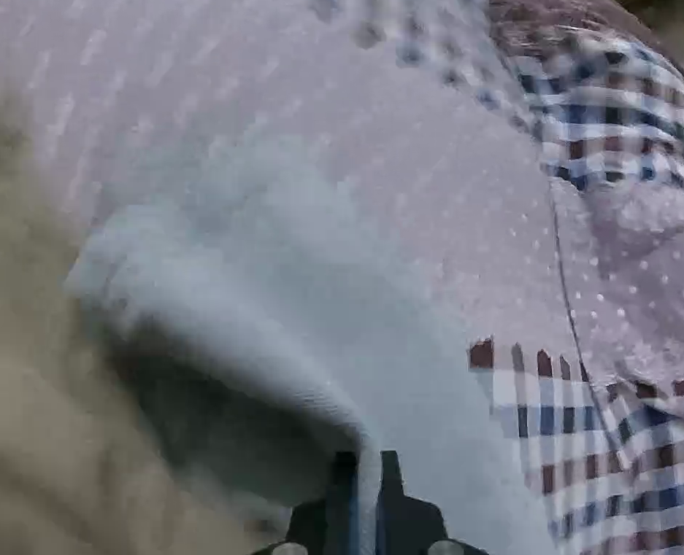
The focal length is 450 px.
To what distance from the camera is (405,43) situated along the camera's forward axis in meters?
0.29

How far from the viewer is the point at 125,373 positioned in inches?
4.77

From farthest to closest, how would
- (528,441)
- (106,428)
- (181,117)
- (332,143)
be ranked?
(528,441) → (332,143) → (181,117) → (106,428)

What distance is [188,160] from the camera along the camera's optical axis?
0.522 feet

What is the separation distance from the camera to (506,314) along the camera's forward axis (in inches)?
10.88

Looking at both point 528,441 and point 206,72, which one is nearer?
point 206,72

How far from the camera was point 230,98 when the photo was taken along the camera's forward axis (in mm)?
179

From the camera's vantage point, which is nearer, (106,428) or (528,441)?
(106,428)

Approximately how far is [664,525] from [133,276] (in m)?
0.57

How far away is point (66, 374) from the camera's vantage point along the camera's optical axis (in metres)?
0.11

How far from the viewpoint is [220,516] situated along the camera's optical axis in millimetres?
123

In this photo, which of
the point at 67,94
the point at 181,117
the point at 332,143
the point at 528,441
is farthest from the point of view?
the point at 528,441

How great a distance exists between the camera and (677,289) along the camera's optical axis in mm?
379

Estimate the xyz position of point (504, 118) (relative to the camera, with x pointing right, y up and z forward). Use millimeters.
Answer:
(141, 146, 364)

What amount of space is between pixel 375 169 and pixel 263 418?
0.15 meters

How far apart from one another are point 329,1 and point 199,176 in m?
0.17

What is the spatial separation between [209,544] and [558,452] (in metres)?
0.26

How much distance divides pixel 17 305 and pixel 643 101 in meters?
0.57

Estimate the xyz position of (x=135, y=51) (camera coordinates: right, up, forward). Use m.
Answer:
(-0.084, 0.095, 0.153)

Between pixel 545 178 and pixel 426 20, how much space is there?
183 mm

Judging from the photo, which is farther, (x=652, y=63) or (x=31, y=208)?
(x=652, y=63)

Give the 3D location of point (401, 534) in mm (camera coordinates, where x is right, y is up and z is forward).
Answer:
(12, -53, 81)

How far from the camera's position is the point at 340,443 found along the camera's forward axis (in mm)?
115
